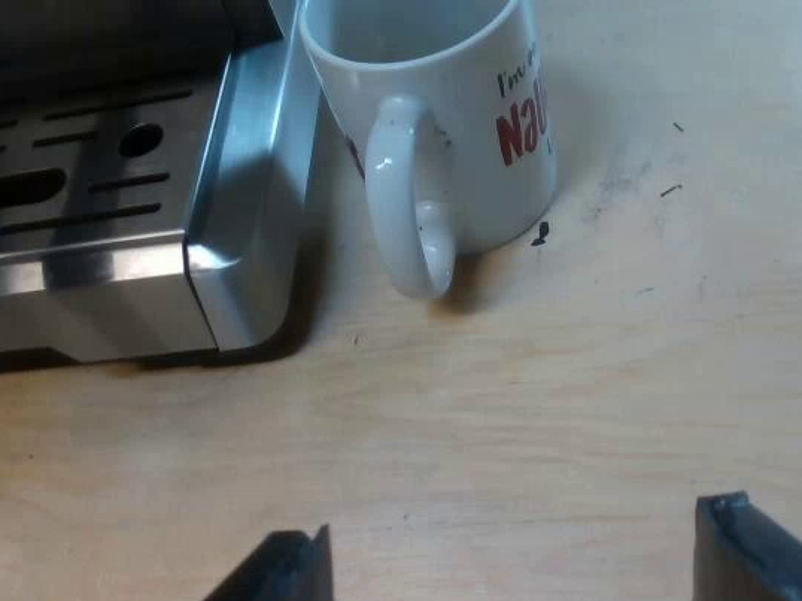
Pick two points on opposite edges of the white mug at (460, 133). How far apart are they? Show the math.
Real size ≈ 7.4 cm
Edge pixels: (353, 152), (547, 119)
Size in the image = √((547 − 353)² + (152 − 119)²) = 197 px
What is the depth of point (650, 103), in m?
0.404
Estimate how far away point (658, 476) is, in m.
0.305
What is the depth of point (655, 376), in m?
0.327
